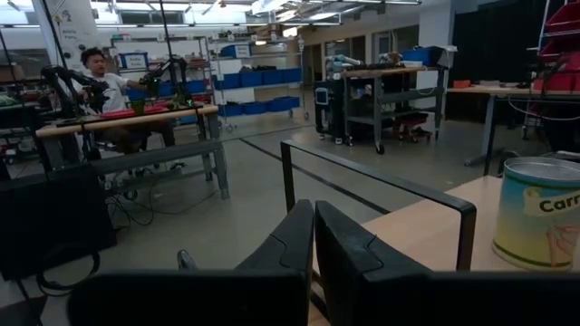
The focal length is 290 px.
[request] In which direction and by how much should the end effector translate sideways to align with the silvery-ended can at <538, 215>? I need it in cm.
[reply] For the silvery-ended can at <538, 215>: 21.5 cm right.
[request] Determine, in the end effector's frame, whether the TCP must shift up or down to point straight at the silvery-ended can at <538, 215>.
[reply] Move down.
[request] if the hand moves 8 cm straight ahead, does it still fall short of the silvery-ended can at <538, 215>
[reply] yes
